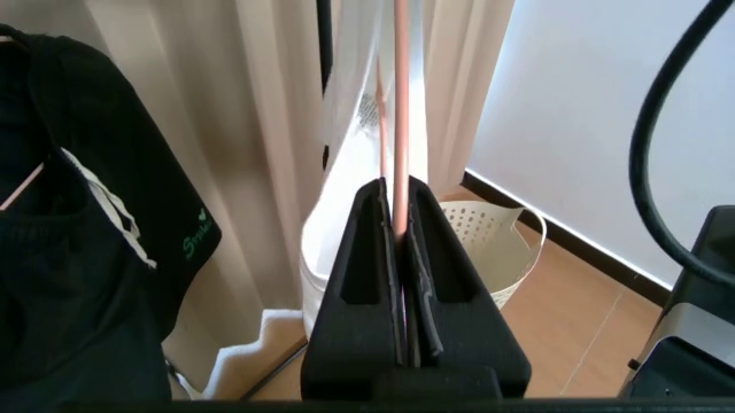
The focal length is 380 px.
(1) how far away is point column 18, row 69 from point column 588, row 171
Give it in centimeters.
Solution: approx 157.3 centimeters
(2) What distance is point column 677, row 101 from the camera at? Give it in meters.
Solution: 1.091 meters or so.
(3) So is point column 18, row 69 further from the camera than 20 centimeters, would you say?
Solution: yes
